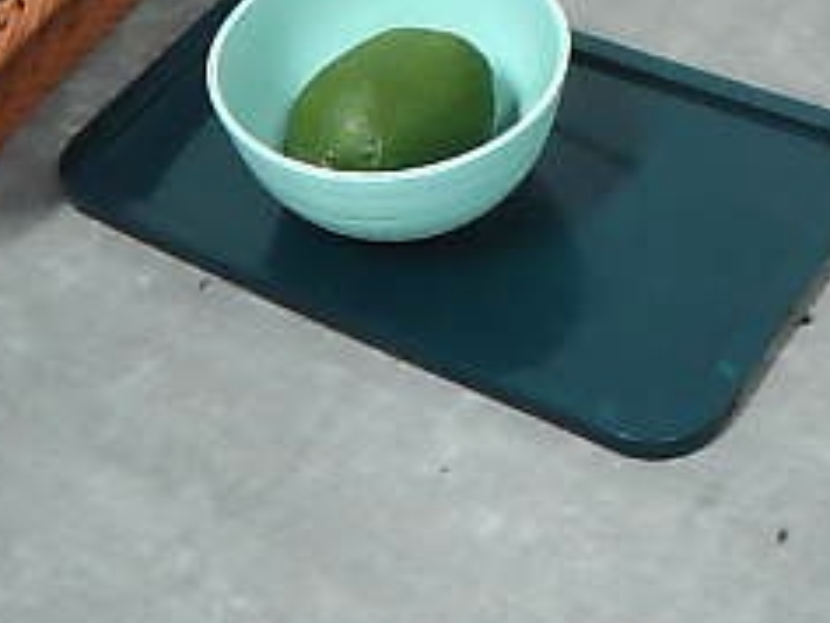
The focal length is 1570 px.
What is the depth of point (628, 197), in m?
0.550
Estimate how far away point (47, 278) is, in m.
0.556
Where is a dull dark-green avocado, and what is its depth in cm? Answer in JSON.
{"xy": [390, 99], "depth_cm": 51.6}
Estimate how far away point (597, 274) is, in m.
0.529
